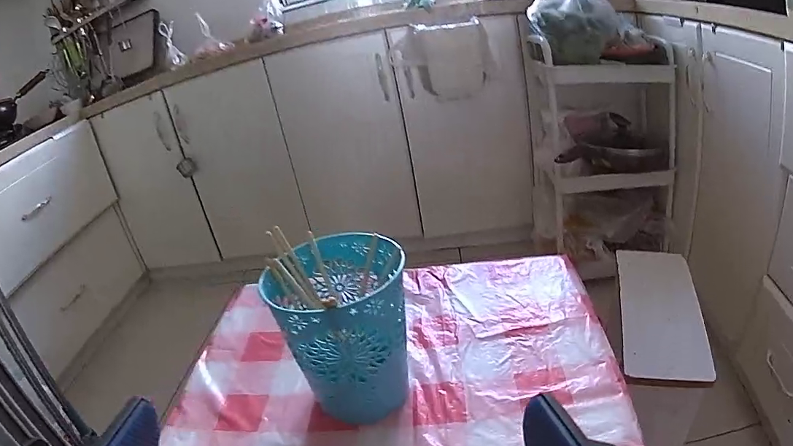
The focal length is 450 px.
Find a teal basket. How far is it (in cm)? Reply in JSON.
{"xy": [348, 348], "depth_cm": 37.6}
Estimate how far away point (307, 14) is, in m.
1.588
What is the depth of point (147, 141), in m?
1.399
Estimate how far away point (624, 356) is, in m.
0.604
